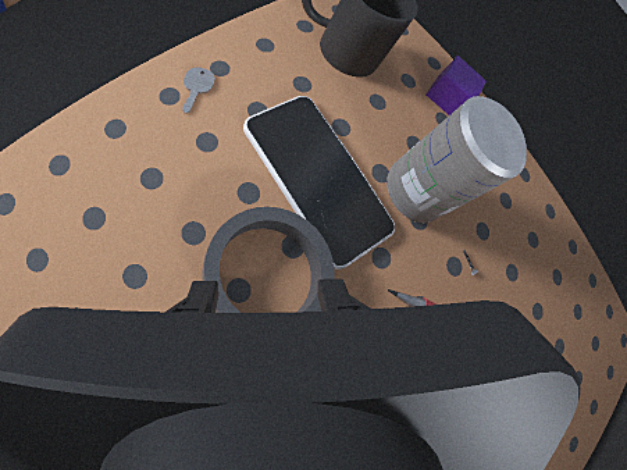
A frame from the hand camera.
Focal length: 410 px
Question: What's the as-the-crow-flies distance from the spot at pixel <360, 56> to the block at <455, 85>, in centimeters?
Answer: 10.5

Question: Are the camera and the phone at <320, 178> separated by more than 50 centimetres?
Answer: no

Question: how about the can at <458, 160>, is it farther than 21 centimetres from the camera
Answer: yes

